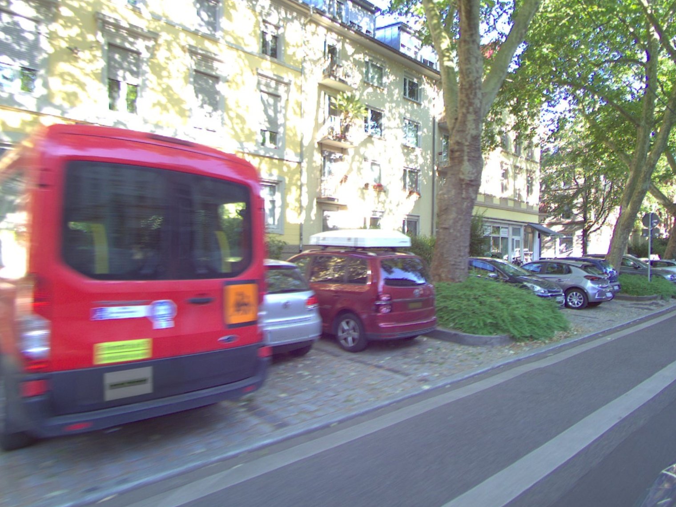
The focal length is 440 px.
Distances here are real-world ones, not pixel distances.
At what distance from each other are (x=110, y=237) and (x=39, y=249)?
0.49 metres

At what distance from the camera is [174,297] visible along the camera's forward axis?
3.41m

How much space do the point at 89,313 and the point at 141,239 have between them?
0.62 metres

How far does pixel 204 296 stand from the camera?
3588mm

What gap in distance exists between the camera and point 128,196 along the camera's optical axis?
10.7 ft

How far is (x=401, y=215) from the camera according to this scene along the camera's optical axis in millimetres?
26032

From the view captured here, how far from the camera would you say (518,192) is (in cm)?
3706

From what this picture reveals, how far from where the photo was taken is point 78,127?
9.95ft

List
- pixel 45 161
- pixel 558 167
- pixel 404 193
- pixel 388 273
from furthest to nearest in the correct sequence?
pixel 558 167
pixel 404 193
pixel 388 273
pixel 45 161

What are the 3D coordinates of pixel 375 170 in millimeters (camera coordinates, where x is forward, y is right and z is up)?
(25144, 2106, 4555)

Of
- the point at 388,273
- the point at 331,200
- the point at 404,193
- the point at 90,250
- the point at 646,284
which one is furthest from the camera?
the point at 404,193

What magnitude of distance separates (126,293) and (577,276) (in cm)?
1384

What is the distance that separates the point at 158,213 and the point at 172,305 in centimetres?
70

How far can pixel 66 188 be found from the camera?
9.62ft

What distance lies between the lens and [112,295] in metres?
3.08

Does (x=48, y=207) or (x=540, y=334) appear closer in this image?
(x=48, y=207)

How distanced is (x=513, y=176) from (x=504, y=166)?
1334 millimetres

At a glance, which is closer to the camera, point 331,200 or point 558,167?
point 331,200

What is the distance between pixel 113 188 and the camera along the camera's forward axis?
3138mm

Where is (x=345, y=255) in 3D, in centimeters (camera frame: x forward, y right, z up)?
(773, 13, -2)

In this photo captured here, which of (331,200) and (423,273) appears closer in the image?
(423,273)

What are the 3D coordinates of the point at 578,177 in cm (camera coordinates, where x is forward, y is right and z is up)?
(4663, 2488, 758)

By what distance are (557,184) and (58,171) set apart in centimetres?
5626
